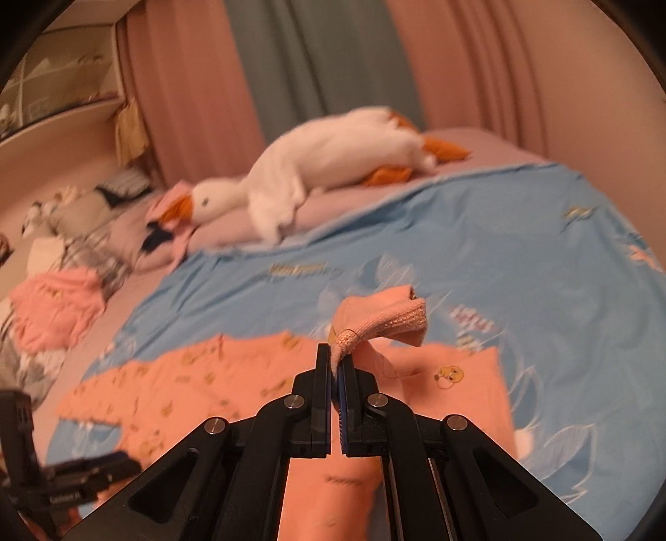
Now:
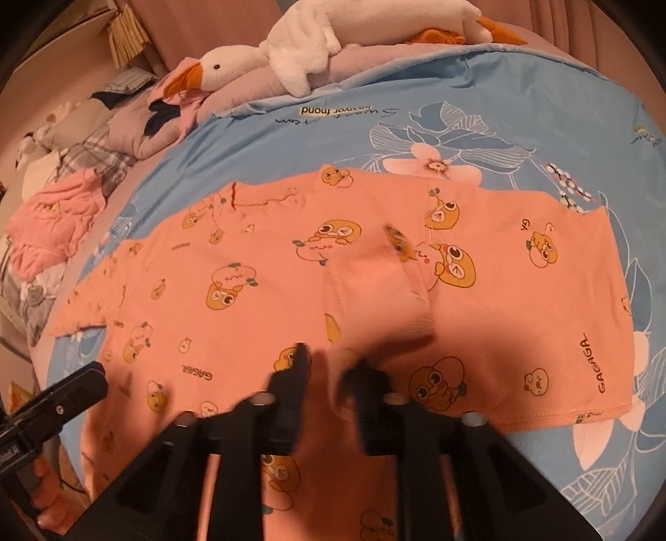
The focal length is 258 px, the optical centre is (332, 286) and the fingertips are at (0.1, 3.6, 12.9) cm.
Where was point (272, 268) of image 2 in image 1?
[250, 408]
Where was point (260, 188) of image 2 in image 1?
[240, 344]
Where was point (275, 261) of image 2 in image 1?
[251, 403]
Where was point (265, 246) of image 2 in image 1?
[244, 391]
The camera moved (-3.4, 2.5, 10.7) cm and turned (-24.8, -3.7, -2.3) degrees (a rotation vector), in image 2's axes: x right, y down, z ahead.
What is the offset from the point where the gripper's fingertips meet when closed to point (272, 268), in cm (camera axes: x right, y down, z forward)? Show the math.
Same point in image 1: (250, 408)
Lens distortion: too large to triangulate
Depth by eye ≈ 17.6 cm
Right of the camera = (x - centre x) * depth / focal length = (272 - 332) * 17.6 / 258 = -4.1 cm
Down from the camera = (y - centre y) * depth / focal length = (268 - 286) * 17.6 / 258 = -1.2 cm
From the fingertips = (right, down, depth) - fingertips = (-4.1, -1.2, 17.6) - (0.1, 3.6, 12.9) = (-4.2, -4.8, 4.7) cm
Between the fingers? no
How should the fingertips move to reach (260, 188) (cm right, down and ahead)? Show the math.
Same point in image 1: (240, 344)
Lens distortion: too large to triangulate
Depth by eye ≈ 24.6 cm
Right of the camera ≈ -7.4 cm
Down from the camera ≈ -10.1 cm
From the fingertips = (right, down, depth) - fingertips = (-7.4, -10.1, 24.6) - (0.1, 3.6, 12.9) = (-7.5, -13.7, 11.7) cm
Between the fingers? no
